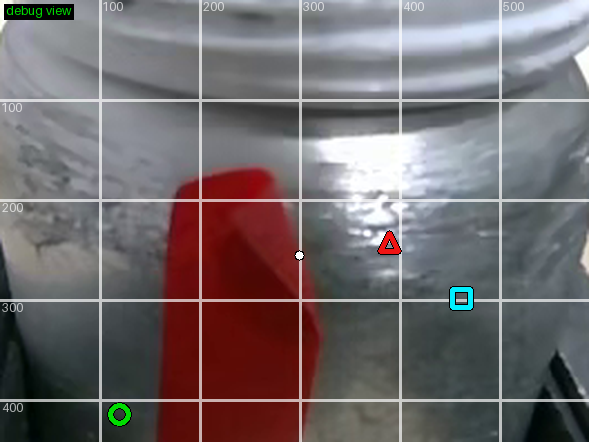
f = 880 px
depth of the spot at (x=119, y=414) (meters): 0.062
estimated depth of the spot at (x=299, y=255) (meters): 0.055
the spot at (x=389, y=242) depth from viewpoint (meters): 0.056
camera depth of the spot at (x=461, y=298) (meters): 0.059
